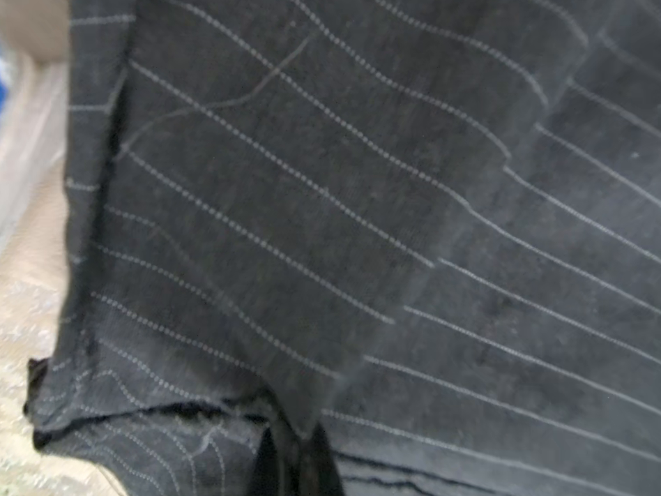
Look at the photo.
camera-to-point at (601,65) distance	11.4 centimetres
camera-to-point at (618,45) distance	11.2 centimetres
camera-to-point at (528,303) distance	13.8 centimetres
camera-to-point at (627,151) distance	12.3 centimetres
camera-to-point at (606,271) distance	13.9 centimetres
